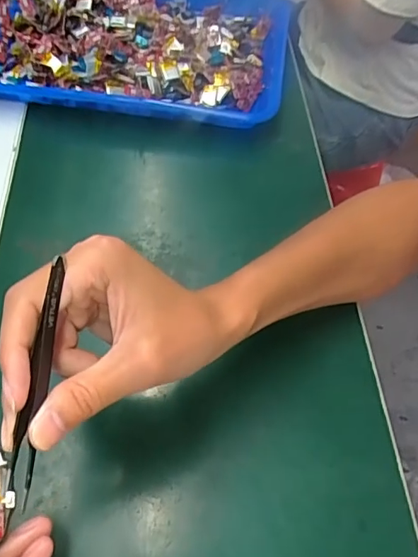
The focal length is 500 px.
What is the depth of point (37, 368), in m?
0.221
